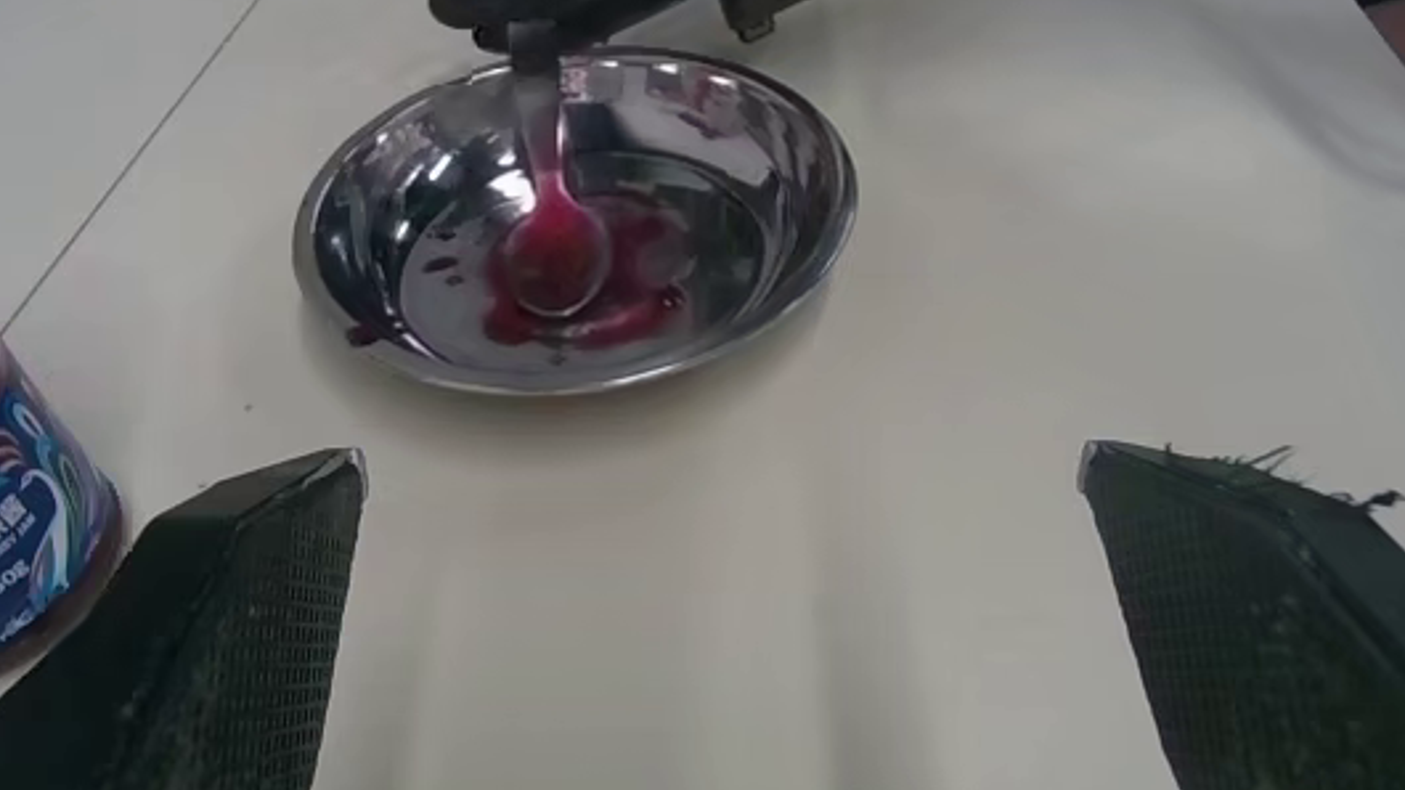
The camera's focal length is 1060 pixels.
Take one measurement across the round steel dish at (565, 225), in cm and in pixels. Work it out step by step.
Physical size ≈ 13.6 cm
Edges: (295, 262), (854, 186)
Apparent size = √((854 − 295)² + (262 − 186)²) = 564 px
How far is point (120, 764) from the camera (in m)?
0.06
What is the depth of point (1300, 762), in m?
0.07
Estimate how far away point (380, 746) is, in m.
0.19
